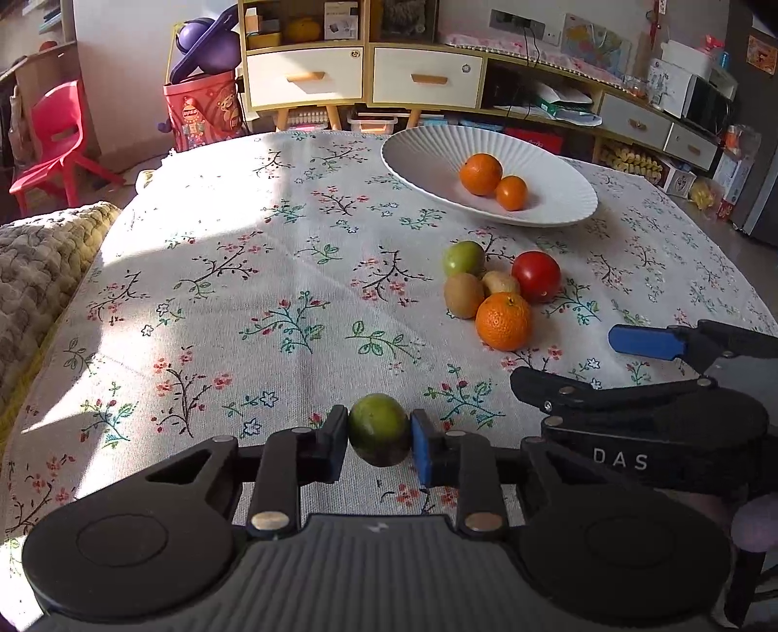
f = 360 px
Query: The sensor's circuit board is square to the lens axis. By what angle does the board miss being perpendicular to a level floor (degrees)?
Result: 47
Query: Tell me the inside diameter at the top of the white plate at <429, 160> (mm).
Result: 194
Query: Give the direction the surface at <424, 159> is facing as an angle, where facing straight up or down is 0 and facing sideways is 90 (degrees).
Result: 26
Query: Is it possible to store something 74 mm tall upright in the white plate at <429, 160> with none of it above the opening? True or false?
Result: False
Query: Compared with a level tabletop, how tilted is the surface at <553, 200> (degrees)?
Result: 26
